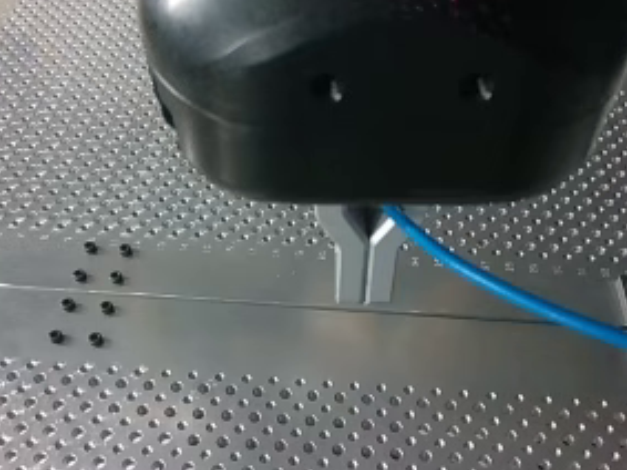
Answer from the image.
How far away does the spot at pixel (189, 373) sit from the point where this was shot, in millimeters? 497 millimeters
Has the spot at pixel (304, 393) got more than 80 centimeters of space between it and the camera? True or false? False
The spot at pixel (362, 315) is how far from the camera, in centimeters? 53.5 centimeters
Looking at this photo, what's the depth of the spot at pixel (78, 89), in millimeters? 725 millimeters
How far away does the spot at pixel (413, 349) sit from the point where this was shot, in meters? 0.515 meters
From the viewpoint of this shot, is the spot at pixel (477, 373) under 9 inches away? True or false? False
